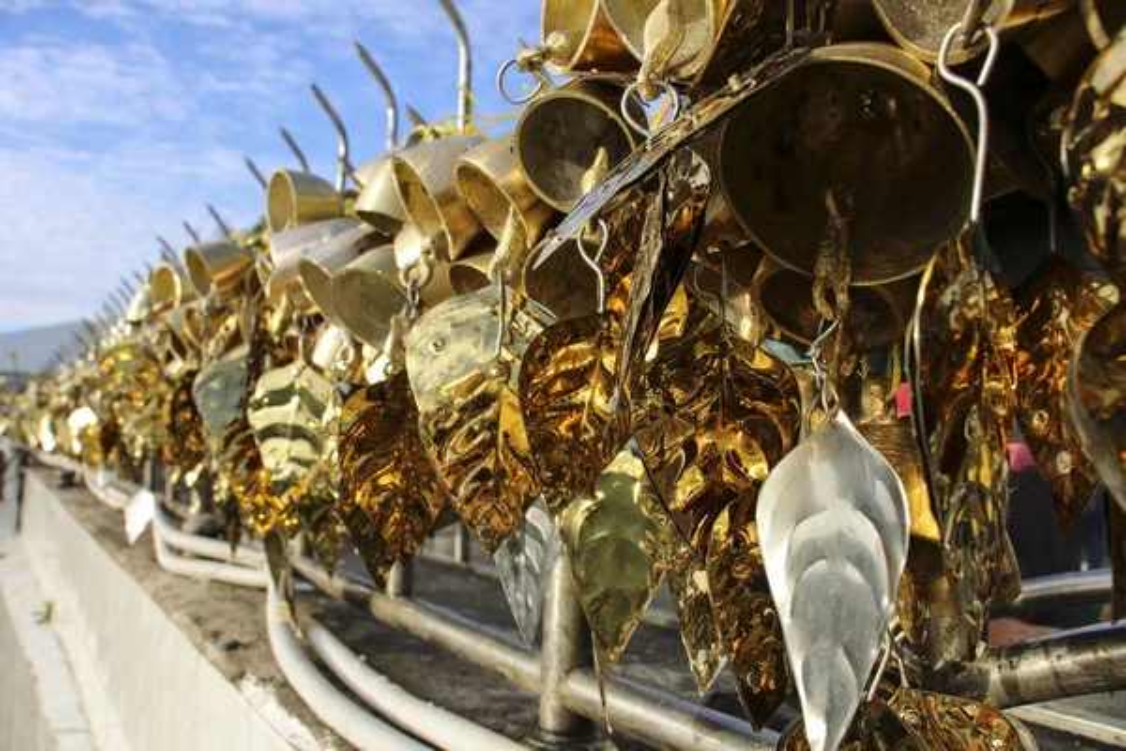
[request] How long does the engraved leaf pendant at pixel (1051, 370) measure from end to end (inches)?
[reply] 3
[request] The gold leaf pendant at pixel (477, 404) — real length (inches)?
[reply] 4
[request] What would you say the width of the golden bell at pixel (851, 162) is (inches)?
[reply] 3
[request] How big is the leaf-shaped pendant at pixel (965, 415) along its longest side (inches)?
[reply] 4
